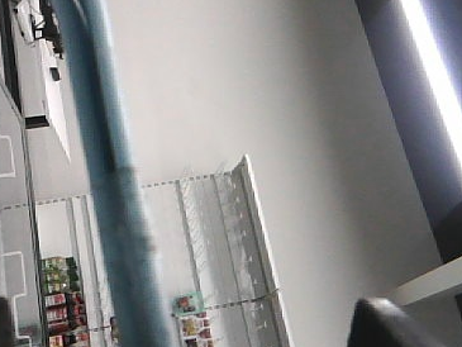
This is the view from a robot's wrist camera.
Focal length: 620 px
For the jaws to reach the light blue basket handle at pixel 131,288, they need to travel 0.01 m left, 0.02 m up and 0.02 m back.
